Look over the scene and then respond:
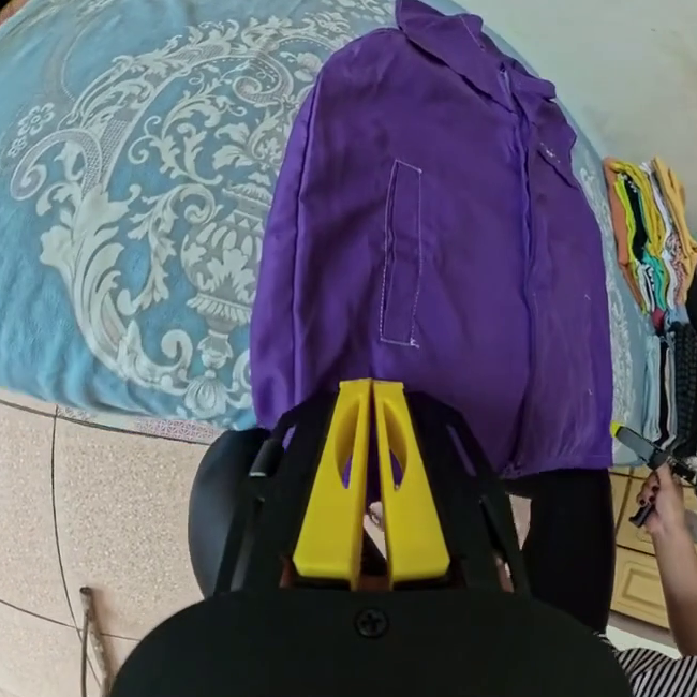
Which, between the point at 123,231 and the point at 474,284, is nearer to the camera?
the point at 123,231

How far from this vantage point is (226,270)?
203 millimetres

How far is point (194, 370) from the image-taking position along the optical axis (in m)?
0.19

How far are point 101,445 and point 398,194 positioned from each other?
32.00 inches

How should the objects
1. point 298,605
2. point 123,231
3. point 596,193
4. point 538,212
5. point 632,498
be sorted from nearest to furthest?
point 298,605 < point 123,231 < point 538,212 < point 596,193 < point 632,498

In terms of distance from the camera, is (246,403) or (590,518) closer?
(246,403)

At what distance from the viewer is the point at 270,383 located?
0.643 ft

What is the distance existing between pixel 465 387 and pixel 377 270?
0.14m

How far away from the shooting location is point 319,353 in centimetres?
20.5

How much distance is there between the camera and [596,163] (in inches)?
28.26

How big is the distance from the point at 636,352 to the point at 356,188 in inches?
40.94

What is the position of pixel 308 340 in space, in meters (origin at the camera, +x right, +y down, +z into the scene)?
(-0.027, -0.006, 0.201)

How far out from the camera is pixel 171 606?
1.901 ft

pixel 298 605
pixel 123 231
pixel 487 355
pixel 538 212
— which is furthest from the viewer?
pixel 538 212

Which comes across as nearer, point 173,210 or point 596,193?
point 173,210

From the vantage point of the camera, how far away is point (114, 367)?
165 mm

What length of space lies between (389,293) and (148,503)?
0.79m

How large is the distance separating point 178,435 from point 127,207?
0.65 metres

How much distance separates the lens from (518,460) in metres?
0.32

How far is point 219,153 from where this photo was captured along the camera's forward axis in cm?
21.0

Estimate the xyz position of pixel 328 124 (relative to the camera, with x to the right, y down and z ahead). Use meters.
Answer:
(-0.021, -0.203, 0.235)

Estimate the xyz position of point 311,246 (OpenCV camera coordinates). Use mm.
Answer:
(-26, -73, 209)

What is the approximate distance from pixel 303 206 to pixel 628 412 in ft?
3.17
